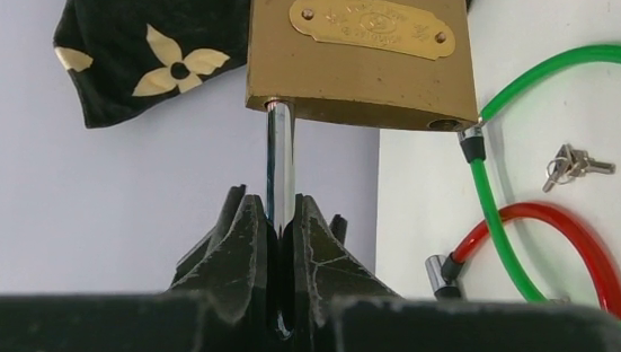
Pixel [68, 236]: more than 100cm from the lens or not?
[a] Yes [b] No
b
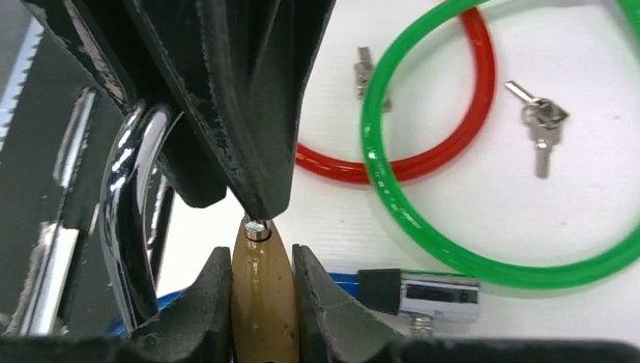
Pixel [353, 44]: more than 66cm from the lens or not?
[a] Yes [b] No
b
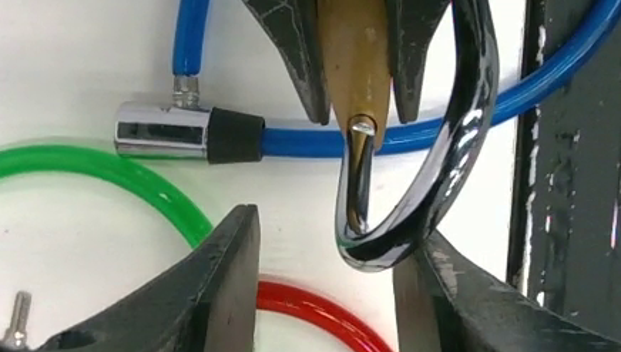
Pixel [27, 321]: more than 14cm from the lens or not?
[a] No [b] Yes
b
